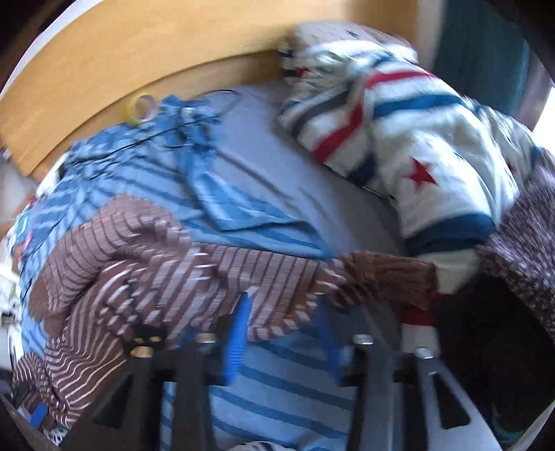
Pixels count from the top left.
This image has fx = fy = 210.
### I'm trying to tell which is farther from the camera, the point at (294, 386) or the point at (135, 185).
the point at (135, 185)

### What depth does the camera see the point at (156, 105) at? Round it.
~40 cm

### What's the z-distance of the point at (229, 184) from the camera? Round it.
~33 cm

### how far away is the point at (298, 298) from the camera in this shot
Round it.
~24 cm

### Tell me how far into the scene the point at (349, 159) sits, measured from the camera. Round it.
~31 cm

